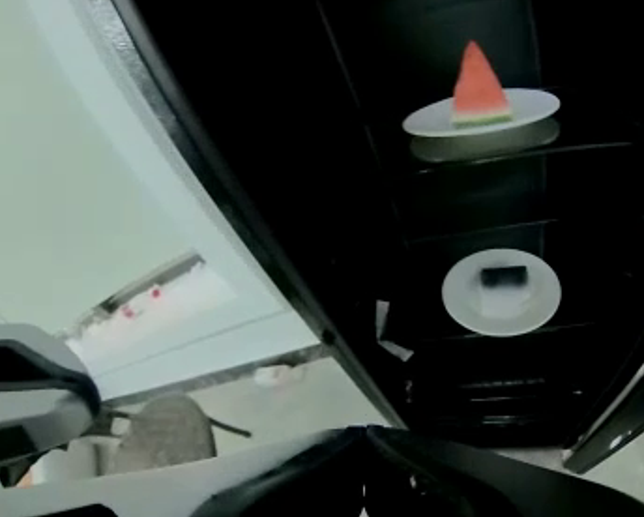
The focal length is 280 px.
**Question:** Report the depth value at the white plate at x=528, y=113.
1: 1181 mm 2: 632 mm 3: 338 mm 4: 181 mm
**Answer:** 4

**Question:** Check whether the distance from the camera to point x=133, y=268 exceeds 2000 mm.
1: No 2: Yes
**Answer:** 1

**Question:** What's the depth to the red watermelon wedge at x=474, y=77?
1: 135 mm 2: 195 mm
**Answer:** 2

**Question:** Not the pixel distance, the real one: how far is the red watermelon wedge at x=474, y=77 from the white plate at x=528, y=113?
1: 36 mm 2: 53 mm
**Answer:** 2

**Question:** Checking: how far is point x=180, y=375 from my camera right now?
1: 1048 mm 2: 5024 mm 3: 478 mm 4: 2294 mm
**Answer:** 1

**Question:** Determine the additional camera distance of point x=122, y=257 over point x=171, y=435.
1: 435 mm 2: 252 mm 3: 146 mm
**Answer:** 1

